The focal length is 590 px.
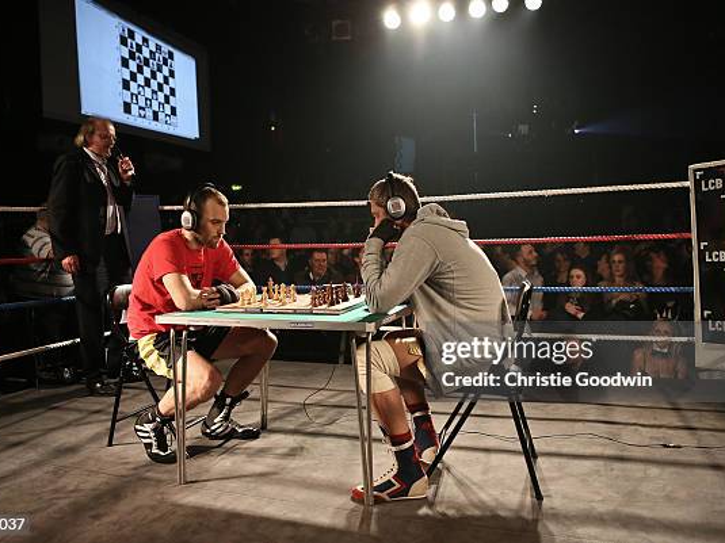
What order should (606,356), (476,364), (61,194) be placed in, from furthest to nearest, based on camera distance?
(606,356) → (61,194) → (476,364)

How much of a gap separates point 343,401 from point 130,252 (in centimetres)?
153

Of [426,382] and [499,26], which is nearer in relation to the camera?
[426,382]

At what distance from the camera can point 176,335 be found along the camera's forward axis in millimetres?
2081

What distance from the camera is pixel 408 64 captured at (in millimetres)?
7228

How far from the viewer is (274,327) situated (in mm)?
1831

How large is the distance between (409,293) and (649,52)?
697 centimetres

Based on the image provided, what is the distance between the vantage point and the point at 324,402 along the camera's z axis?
2954 mm

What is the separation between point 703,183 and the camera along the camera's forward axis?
2913 millimetres

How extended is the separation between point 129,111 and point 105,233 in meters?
1.70

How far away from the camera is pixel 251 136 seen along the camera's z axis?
290 inches

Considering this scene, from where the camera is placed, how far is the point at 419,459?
1.91 meters

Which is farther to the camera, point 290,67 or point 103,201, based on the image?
point 290,67

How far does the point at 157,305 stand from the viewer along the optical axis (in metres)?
2.16

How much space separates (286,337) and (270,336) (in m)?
1.86

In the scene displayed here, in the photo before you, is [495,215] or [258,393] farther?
[495,215]

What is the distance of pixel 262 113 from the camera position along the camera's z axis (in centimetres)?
735

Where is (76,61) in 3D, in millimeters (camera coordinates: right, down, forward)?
(-1891, -1388, 3834)

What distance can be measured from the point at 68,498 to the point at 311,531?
2.73ft

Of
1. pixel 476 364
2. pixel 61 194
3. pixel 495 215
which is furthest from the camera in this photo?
pixel 495 215

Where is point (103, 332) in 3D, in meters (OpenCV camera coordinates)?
(-1.40, 0.33, 3.13)

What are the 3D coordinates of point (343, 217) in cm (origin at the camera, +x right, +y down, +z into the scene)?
(-24, -69, 743)

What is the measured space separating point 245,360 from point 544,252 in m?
3.02
